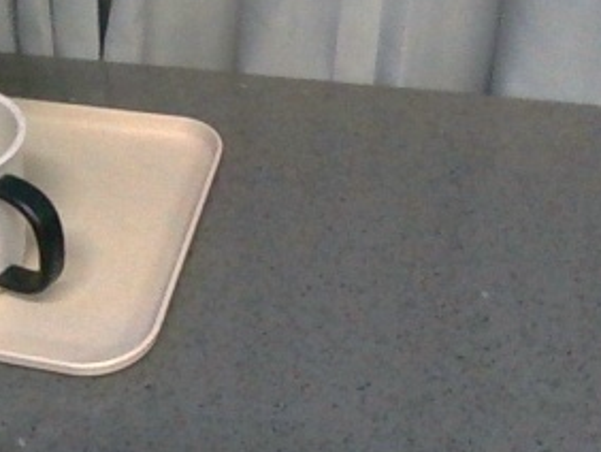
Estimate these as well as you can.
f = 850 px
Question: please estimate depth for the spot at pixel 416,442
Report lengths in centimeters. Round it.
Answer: 39 centimeters

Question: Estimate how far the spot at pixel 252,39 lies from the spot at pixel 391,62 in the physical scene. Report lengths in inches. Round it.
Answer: 4 inches

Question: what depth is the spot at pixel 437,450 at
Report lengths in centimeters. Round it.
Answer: 39 centimeters

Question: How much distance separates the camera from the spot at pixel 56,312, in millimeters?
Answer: 436 millimeters

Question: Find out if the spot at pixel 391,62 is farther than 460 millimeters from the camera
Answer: Yes

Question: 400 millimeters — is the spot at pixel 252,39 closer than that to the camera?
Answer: No

